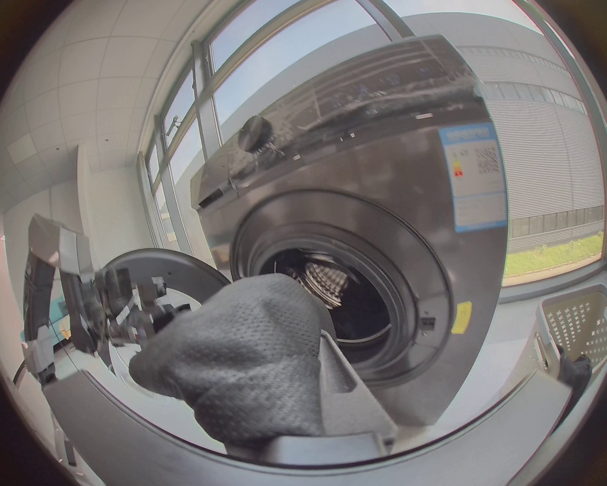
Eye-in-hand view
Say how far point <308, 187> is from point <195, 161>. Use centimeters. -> Approximately 198.7 cm
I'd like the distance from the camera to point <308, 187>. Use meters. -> Approximately 0.213 m
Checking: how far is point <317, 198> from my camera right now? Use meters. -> Approximately 0.215 m
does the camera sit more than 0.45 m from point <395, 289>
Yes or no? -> No
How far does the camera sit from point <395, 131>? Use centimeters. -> Approximately 13.7 cm
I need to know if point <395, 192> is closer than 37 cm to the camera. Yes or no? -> Yes
